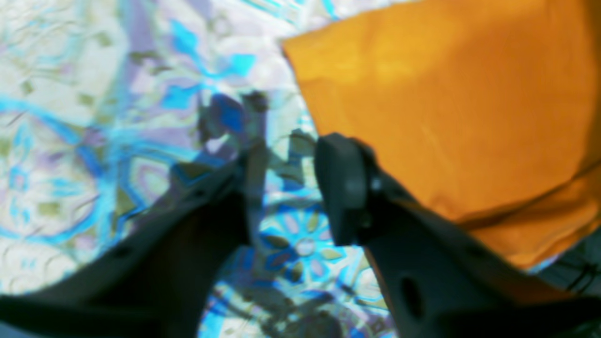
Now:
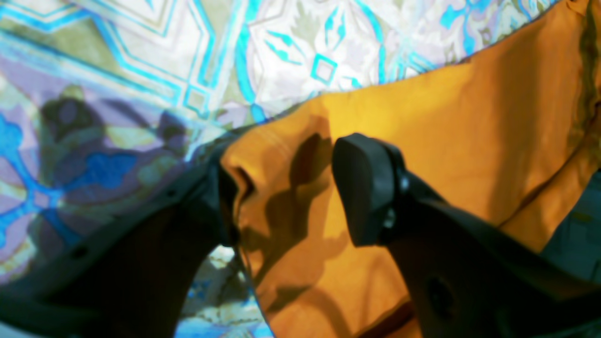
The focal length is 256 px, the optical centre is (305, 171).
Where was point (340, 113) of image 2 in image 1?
[398, 26]
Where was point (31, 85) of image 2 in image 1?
[210, 20]
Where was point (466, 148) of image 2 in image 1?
[544, 59]
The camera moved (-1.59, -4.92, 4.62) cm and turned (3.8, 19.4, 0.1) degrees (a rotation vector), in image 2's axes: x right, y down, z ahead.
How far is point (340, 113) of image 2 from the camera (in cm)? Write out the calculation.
In image 1: (398, 26)
Lens distortion: small
Corrected for the turn = (398, 26) rotated by (-3.8, -19.4, -0.1) degrees = (306, 55)
Parallax in y = 55 - 113 = -58 px
Pixels from centre = 55 - 171 = -116 px
Depth = (focal length * move down - pixels from centre * move ahead) / parallax = (256 * (-4.92) - (-116) * 4.62) / (-58) = (-1259.52 - (-535.92)) / (-58) = -723.6 / (-58) = 12.5 cm
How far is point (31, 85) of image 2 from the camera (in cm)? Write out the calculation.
In image 1: (210, 20)
Lens distortion: too large to triangulate
Estimated depth ~ 7.5 cm
